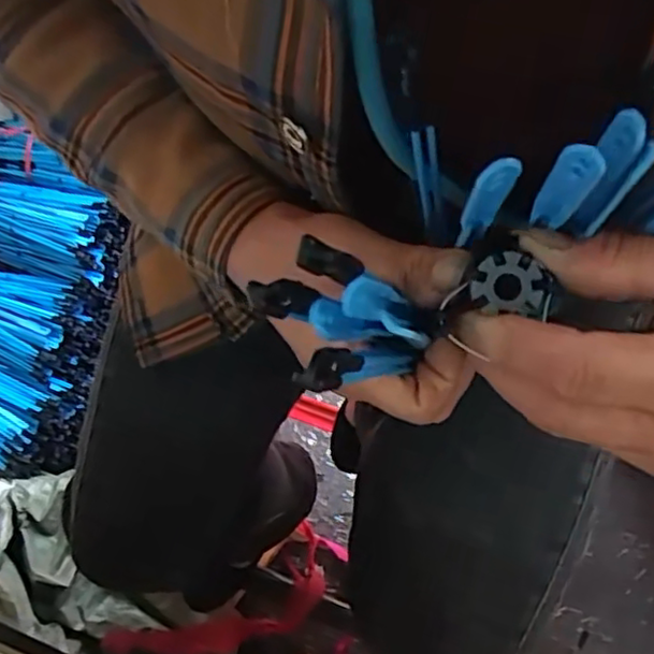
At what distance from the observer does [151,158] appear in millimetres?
297

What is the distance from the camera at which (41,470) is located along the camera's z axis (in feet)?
2.796

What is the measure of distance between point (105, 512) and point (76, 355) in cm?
49.9

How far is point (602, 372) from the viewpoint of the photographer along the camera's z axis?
18.8cm

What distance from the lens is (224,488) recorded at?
0.485m

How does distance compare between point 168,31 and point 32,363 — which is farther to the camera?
point 32,363

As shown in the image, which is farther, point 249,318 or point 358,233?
point 249,318

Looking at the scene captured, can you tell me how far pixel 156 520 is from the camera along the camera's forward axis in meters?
0.463

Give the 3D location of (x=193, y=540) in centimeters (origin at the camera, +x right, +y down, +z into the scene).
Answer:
(-9.5, 15.2, 47.3)

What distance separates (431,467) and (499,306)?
0.302 m

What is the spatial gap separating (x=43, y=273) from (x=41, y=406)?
17.7 centimetres

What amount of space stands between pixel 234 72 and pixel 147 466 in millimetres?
305

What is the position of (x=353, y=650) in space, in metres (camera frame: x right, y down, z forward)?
(0.037, 0.452, 0.925)

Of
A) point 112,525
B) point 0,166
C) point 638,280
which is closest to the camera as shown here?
point 638,280

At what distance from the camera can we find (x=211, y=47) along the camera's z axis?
0.233 m

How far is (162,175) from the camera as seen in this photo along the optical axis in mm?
295

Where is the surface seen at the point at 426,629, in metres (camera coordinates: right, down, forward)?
(0.062, 0.188, 0.412)

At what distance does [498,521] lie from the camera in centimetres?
43.1

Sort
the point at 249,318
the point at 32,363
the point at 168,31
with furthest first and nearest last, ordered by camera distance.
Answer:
the point at 32,363 → the point at 249,318 → the point at 168,31

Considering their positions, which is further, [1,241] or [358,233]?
[1,241]

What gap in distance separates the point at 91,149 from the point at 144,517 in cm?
25.8

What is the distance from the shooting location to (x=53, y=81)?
304 mm

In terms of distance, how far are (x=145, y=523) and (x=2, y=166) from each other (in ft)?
2.189
